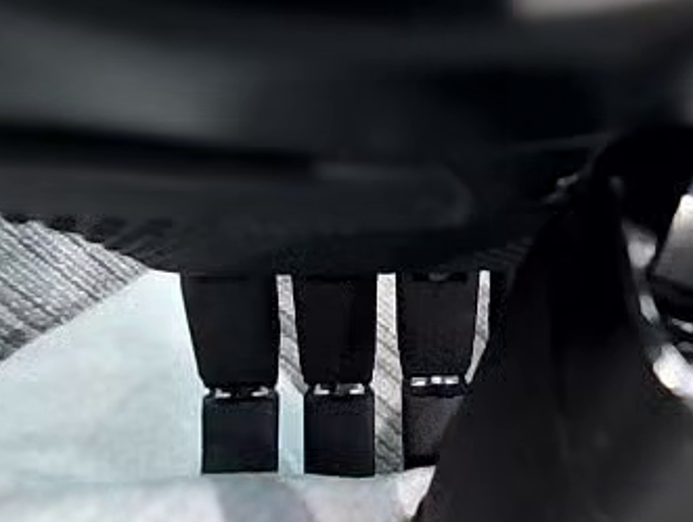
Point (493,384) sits 6 cm from the camera.
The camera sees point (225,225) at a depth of 7 cm.
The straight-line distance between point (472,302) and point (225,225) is 7 cm.
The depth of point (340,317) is 14 cm.
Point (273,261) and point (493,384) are 4 cm apart.
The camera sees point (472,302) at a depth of 13 cm.
